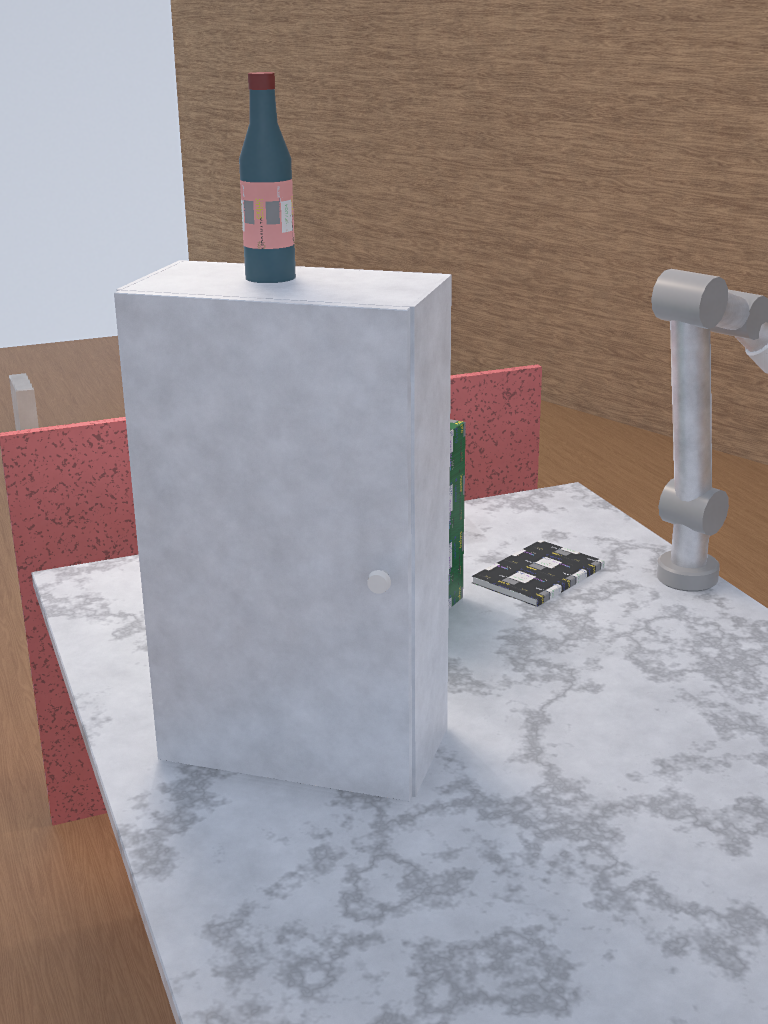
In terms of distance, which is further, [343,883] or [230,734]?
[230,734]

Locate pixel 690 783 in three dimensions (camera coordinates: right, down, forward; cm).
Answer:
(39.4, 34.9, 162.6)

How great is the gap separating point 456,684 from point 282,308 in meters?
0.706

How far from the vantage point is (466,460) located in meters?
2.716

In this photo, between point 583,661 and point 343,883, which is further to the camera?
point 583,661

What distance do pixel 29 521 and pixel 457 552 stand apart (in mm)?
861

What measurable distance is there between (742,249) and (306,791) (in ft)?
11.029

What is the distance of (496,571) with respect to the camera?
7.173 feet

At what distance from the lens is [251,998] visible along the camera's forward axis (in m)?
1.290

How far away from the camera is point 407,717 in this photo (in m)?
1.546

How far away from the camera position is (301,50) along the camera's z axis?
5857mm

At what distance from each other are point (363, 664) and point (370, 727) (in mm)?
88

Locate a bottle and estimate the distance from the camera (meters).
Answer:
(266, 189), 1.438 meters

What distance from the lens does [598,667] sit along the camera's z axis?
1904 mm

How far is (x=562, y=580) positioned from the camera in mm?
2151

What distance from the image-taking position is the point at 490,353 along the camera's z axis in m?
5.472

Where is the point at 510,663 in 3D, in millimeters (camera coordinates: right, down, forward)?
(192, 230, 1918)

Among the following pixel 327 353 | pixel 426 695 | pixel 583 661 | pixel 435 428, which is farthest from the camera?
pixel 583 661
